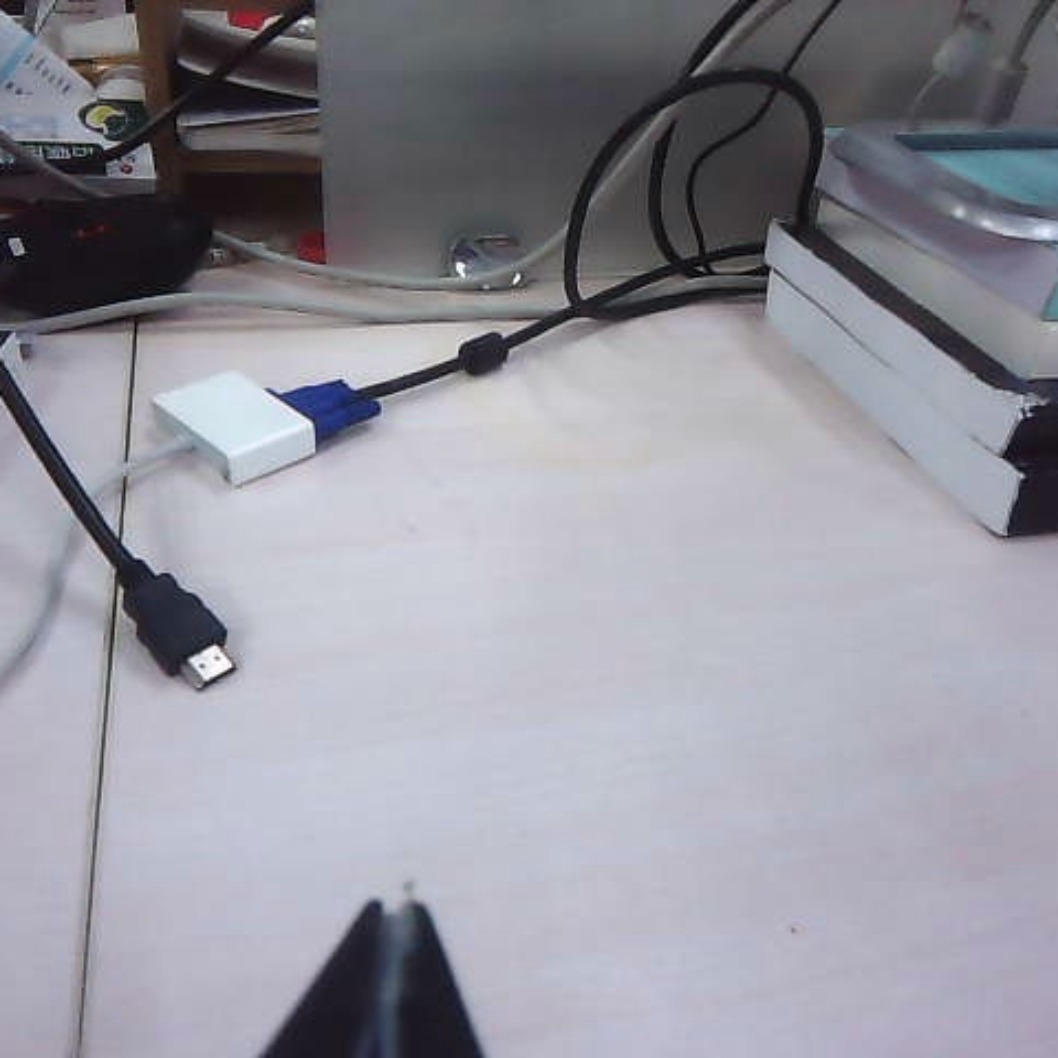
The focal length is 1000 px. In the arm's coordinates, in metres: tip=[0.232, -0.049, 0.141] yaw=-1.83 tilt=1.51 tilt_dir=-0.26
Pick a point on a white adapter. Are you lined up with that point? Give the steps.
White adapter: at (234, 426)
Going straight down, the gripper lands: below the picture
Gap right in the picture ≈ -0.093 m
Gap up in the picture ≈ 0.291 m
Picture right, in the arm's axes = (cos(yaw), sin(yaw)) = (cos(-1.83), sin(-1.83)) = (-0.256, -0.967)
Picture up, in the arm's axes = (-sin(yaw), cos(yaw)) = (0.967, -0.256)
Move = gap right × picture right + gap up × picture up = -0.093 × (-0.256, -0.967) + 0.291 × (0.967, -0.256) = (0.305, 0.015) m
New position = tip + move = (0.232, -0.049) + (0.305, 0.015) = (0.537, -0.034) m
Distance to move = √(0.305² + 0.015²) = 0.305 m
Lined up (within 0.02 m)? 0.305 ≥ 0.02, so no
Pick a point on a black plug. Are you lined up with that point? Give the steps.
Black plug: at (181, 624)
Going straight down, the gripper lands: below the picture
Gap right in the picture ≈ -0.083 m
Gap up in the picture ≈ 0.176 m
Picture right, in the arm's axes = (cos(yaw), sin(yaw)) = (cos(-1.83), sin(-1.83)) = (-0.256, -0.967)
Picture up, in the arm's axes = (-sin(yaw), cos(yaw)) = (0.967, -0.256)
Move = gap right × picture right + gap up × picture up = -0.083 × (-0.256, -0.967) + 0.176 × (0.967, -0.256) = (0.191, 0.035) m
New position = tip + move = (0.232, -0.049) + (0.191, 0.035) = (0.423, -0.014) m
Distance to move = √(0.191² + 0.035²) = 0.194 m
Lined up (within 0.02 m)? 0.194 ≥ 0.02, so no
